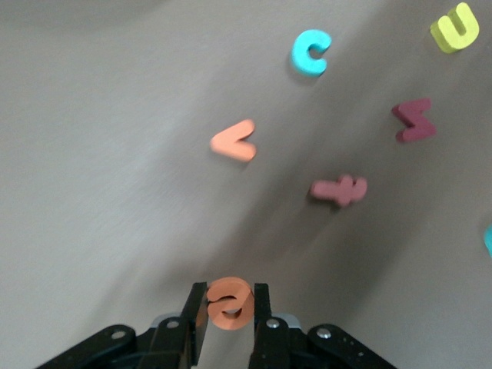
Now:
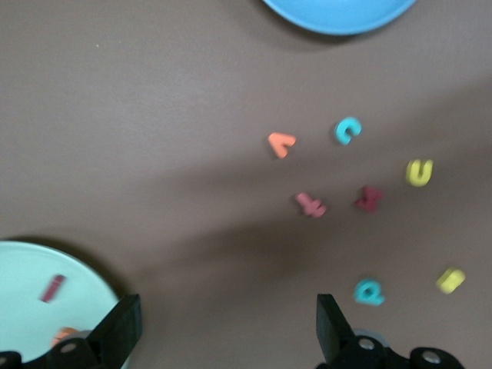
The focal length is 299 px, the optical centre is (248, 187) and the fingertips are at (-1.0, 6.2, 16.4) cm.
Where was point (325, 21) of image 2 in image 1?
out of view
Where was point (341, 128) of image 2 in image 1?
[300, 56]
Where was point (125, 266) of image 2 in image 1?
out of view
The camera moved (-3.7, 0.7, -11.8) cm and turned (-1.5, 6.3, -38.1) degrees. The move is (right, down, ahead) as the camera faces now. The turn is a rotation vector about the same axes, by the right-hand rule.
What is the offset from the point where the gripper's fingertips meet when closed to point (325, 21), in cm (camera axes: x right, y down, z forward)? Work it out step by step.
Match in image 1: out of view, so can't triangulate
Depth ≈ 26.8 cm
Right of the camera ≈ 7.0 cm
Down from the camera ≈ -15.1 cm
From the fingertips = (right, down, depth) - fingertips = (7.0, -15.1, 26.8) - (-1.0, 6.2, 16.4) = (8.0, -21.3, 10.4) cm
Would the fingertips close on that exact spot? no
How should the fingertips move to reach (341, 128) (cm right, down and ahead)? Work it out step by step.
Match in image 1: (300, 56)
Lens distortion: small
With the camera's turn undone = (300, 56) rotated by (1.5, -6.3, 38.1) degrees = (340, 100)
Shift in y = 100 - 128 = -28 px
Pixels from centre = 100 - 187 = -87 px
Depth = (focal length × move down - pixels from centre × move ahead) / shift = (299 × 0.7 - (-87) × (-11.8)) / (-28) = (209.3 - 1026.6) / (-28) = -817.3 / (-28) = 29.2 cm
Right of the camera = (x - centre x) × depth / focal length = (341 - 248) × 29.2 / 299 = 9.1 cm
Down from the camera = (y - centre y) × depth / focal length = (128 - 187) × 29.2 / 299 = -5.8 cm
From the fingertips = (right, down, depth) - fingertips = (9.1, -5.8, 29.2) - (-1.0, 6.2, 16.4) = (10.1, -12.0, 12.8) cm
Would the fingertips close on that exact spot? no
